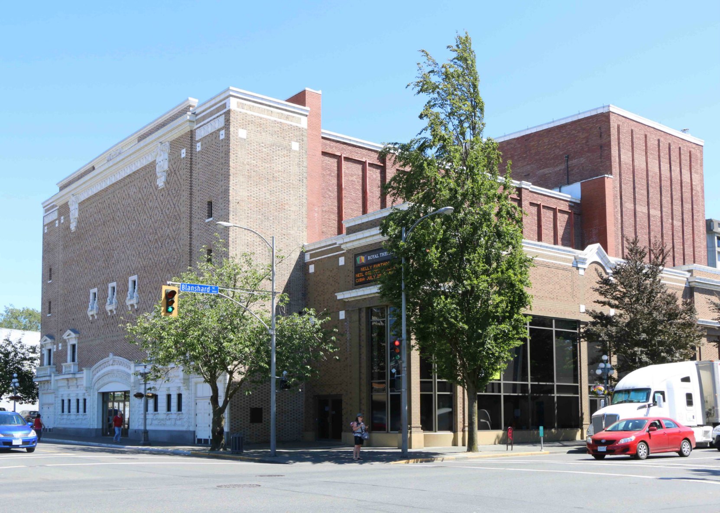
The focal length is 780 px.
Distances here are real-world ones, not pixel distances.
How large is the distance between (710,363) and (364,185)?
22637 millimetres

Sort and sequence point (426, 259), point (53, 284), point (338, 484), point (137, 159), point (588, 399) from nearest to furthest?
point (338, 484) < point (426, 259) < point (588, 399) < point (137, 159) < point (53, 284)

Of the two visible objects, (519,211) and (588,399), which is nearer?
(519,211)

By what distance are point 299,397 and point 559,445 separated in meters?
13.9

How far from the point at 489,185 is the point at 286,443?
18258mm

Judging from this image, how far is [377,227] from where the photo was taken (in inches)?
1446

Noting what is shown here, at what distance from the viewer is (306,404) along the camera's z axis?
1660 inches

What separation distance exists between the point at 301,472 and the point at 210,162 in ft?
79.6

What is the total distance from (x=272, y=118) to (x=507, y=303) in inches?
766

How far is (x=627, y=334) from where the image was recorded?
129 feet

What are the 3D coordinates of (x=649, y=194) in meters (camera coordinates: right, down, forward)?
(22.23, -4.77, 59.59)

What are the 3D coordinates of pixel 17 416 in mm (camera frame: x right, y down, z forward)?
(-14676, 6850, 33312)

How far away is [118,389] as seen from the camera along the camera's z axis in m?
49.7

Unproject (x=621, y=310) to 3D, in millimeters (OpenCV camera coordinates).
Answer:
(13925, 2868, 41281)

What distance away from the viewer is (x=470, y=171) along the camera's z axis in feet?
101

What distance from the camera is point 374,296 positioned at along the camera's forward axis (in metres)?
37.0

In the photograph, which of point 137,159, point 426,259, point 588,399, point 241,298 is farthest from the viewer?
point 137,159

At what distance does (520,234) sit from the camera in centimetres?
3088

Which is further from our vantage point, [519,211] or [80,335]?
[80,335]

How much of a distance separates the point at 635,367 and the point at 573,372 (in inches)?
133

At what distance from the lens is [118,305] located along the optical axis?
51344 millimetres

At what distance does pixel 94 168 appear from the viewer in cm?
5897

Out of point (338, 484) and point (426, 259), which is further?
point (426, 259)
